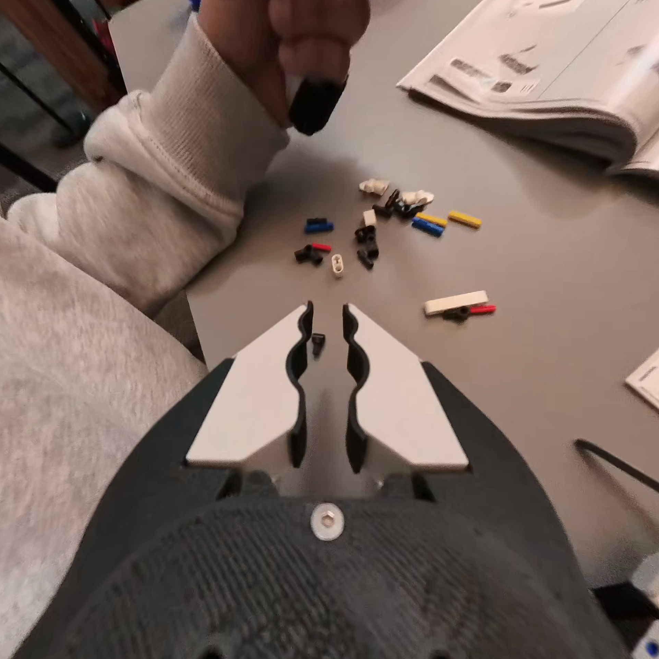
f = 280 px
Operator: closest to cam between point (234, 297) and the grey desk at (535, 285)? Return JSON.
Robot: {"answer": "grey desk at (535, 285)"}
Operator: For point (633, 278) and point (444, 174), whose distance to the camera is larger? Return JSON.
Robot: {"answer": "point (444, 174)"}
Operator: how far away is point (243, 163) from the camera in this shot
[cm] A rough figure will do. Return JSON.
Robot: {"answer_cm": 20}
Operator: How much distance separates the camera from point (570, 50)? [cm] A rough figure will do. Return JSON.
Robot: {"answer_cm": 20}
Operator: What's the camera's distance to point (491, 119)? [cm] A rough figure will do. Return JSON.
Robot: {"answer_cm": 22}
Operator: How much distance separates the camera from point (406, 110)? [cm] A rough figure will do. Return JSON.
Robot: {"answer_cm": 25}
